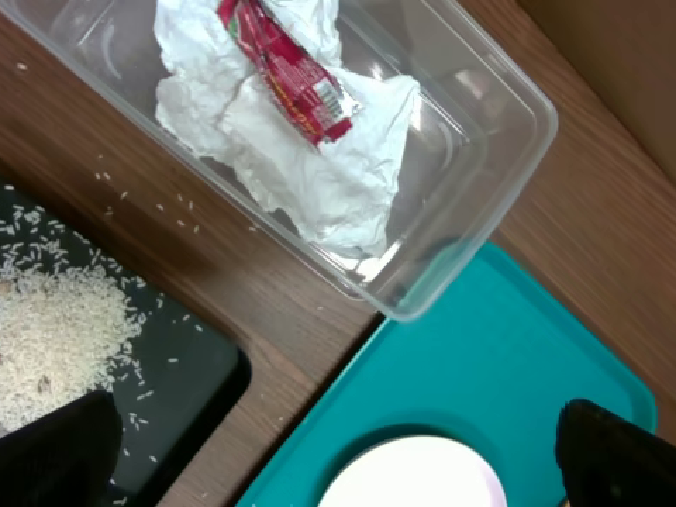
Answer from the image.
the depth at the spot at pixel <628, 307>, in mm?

Approx. 466mm.

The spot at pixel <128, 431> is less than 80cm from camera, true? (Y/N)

Y.

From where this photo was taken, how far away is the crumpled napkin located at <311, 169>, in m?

Approx. 0.362m.

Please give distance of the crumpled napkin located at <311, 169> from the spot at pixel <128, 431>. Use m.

Approx. 0.256m.

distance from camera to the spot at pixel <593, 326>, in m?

Approx. 0.458m.

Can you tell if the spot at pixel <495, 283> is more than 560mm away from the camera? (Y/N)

N.

